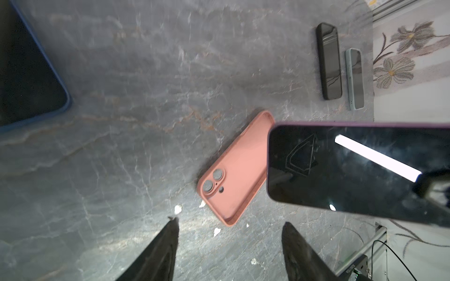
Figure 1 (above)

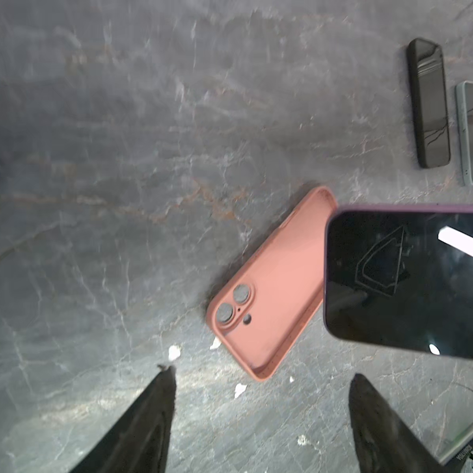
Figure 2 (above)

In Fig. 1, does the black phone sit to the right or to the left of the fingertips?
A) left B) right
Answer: B)
